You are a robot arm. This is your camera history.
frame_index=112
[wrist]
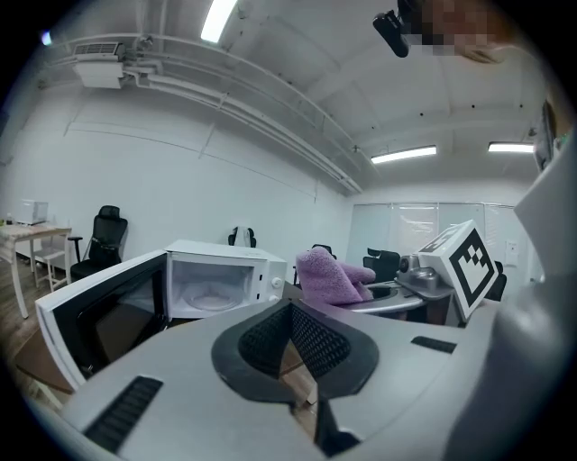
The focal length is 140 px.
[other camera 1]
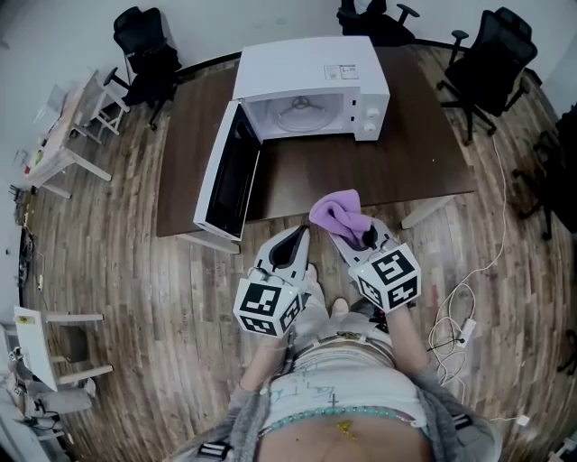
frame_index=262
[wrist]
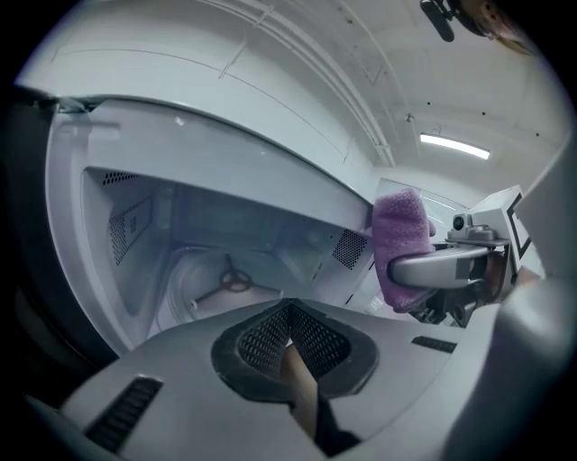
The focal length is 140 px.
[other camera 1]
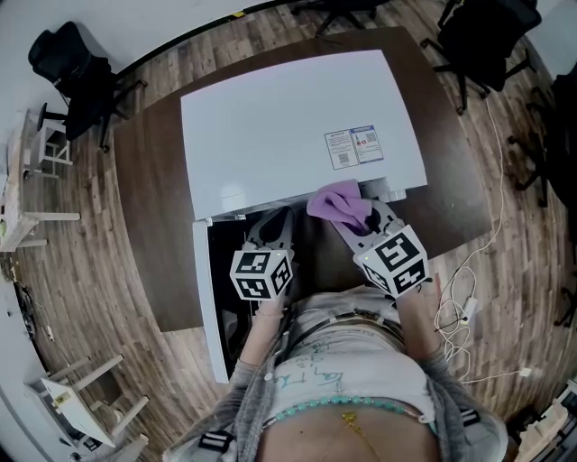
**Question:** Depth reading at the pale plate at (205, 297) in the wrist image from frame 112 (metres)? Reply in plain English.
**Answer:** Estimated at 0.49 metres.

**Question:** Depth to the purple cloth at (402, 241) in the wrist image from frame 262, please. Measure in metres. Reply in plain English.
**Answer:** 0.10 metres from the camera.

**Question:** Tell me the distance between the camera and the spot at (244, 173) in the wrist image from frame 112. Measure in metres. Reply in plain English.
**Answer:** I'd estimate 2.16 metres.

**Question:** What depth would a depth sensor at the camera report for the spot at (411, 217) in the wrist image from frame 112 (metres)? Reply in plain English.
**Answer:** Its depth is about 2.54 metres.

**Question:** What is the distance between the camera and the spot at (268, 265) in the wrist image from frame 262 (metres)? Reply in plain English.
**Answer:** Looks like 0.35 metres.

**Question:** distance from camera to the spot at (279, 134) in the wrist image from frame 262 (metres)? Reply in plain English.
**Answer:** The spot at (279, 134) in the wrist image from frame 262 sits about 1.63 metres away.

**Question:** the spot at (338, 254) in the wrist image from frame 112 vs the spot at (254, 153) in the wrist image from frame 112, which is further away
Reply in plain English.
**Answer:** The farther one is the spot at (338, 254) in the wrist image from frame 112.

